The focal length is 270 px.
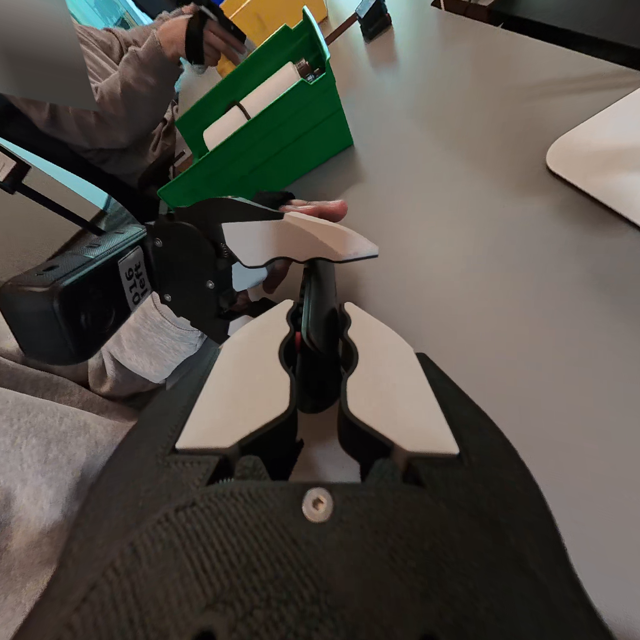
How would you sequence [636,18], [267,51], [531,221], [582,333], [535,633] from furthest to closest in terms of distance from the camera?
[267,51] > [636,18] > [531,221] > [582,333] > [535,633]

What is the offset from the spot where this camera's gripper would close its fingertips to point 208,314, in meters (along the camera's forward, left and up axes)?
(0.047, 0.080, -0.003)

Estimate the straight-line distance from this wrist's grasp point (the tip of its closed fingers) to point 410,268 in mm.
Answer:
147

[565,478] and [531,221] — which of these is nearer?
[565,478]

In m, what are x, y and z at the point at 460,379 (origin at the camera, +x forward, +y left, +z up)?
(0.200, -0.105, -0.044)

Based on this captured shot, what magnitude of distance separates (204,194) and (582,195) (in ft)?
1.392

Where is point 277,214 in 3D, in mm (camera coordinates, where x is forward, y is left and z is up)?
(148, 23, 58)

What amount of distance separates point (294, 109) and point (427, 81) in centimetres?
18.6

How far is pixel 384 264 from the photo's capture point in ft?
0.895

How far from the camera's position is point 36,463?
0.256 meters

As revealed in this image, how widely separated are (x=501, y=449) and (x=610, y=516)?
5.98 inches

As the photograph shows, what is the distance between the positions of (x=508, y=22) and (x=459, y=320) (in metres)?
0.414

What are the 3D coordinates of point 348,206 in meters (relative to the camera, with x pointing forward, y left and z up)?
(0.332, -0.036, 0.140)

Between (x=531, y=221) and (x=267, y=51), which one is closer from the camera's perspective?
(x=531, y=221)

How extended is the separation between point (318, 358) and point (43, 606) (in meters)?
0.087

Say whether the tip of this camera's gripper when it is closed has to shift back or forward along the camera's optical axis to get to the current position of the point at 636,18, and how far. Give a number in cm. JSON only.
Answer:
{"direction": "forward", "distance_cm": 10.0}

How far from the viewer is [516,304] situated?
20.2 centimetres

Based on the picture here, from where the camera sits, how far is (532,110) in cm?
26.1

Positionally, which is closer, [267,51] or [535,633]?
[535,633]

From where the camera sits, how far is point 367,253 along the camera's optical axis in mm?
149

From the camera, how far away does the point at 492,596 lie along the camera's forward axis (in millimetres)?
41

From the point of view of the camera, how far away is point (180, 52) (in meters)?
0.575

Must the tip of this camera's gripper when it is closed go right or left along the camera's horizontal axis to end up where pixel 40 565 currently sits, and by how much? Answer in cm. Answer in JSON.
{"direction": "left", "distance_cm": 25.9}

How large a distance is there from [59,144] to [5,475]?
3.286ft

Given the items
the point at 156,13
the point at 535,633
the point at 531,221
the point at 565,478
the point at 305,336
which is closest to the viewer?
the point at 535,633

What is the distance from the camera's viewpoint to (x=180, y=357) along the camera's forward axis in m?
0.343

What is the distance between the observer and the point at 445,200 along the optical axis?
26.8cm
